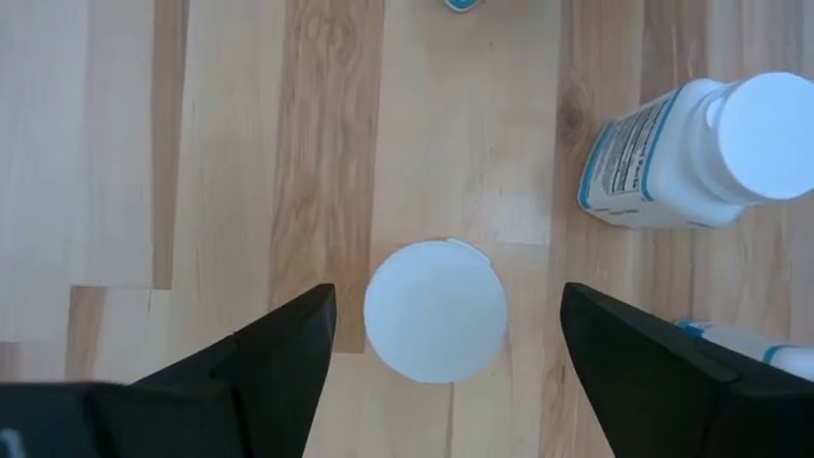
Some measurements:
If a reach ended at the round white cap @ column 434, row 298 instead of the white bottle @ column 707, row 153, which way must the arm go to fix it, left or right? Return JSON.
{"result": "right"}
Sweeping a sheet leftward across the whole view, which ends up covered first: the white bottle @ column 707, row 153 or the round white cap @ column 434, row 298? Return JSON.
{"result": "the white bottle"}
